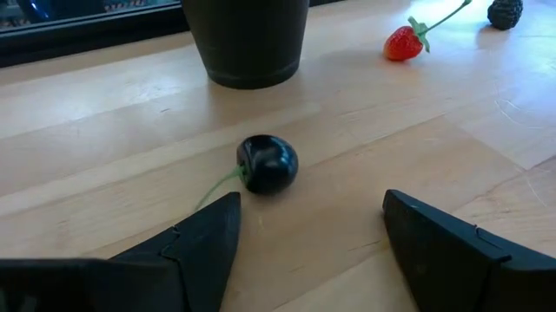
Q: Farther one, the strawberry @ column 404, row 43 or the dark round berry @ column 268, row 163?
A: Between the strawberry @ column 404, row 43 and the dark round berry @ column 268, row 163, the greater distance from the camera belongs to the strawberry.
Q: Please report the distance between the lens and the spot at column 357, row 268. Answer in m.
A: Along the camera's viewing axis, the spot at column 357, row 268 is 0.10 metres out.
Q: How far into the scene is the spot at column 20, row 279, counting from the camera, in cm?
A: The spot at column 20, row 279 lies at roughly 4 centimetres from the camera.
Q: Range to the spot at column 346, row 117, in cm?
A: Along the camera's viewing axis, the spot at column 346, row 117 is 16 centimetres out.
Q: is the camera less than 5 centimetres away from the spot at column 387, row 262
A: No.
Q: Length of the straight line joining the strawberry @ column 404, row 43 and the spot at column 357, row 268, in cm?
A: The strawberry @ column 404, row 43 and the spot at column 357, row 268 sit about 17 centimetres from each other.
